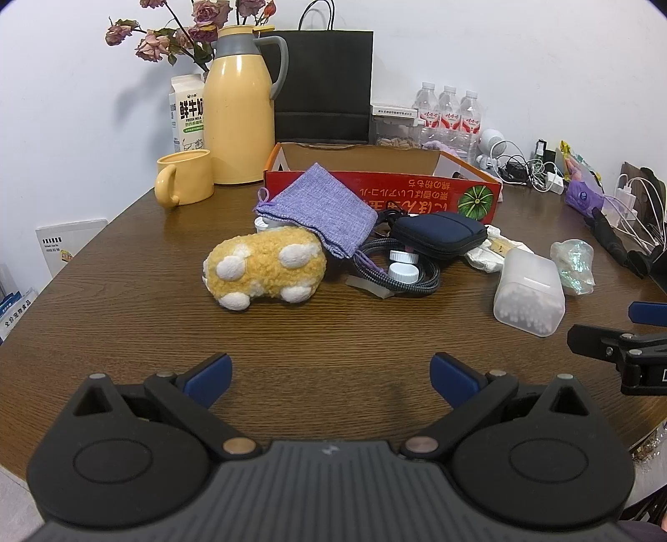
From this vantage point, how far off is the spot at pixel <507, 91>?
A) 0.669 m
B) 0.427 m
A

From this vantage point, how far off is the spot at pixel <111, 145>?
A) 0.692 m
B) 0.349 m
A

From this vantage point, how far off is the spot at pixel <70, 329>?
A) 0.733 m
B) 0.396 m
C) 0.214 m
C

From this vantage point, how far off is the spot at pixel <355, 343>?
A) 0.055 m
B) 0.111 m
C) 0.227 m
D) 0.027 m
C

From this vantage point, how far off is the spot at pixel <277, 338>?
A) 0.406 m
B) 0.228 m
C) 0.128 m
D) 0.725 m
B

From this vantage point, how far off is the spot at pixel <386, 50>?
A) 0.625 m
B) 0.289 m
A

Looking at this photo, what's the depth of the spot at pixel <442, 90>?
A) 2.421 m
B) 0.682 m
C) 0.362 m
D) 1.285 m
B

